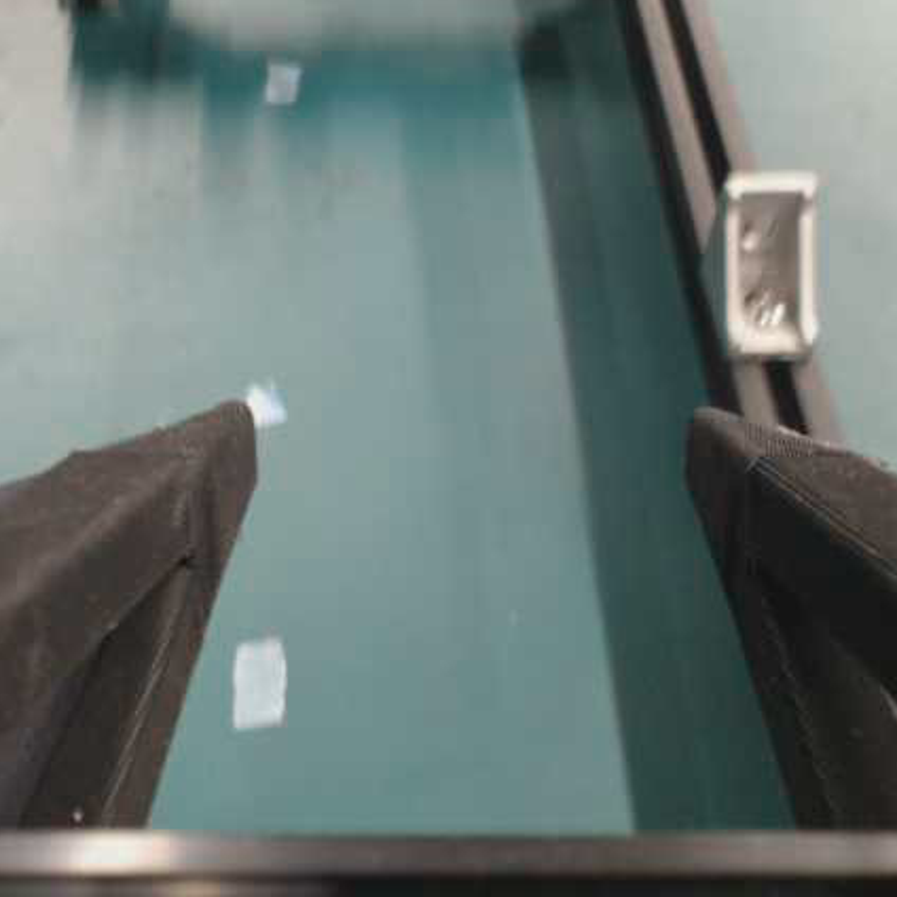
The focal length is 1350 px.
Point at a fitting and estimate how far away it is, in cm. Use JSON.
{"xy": [773, 263], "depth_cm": 29.5}
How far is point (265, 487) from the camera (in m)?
0.301
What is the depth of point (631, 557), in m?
0.295
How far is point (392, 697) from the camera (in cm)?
26.9
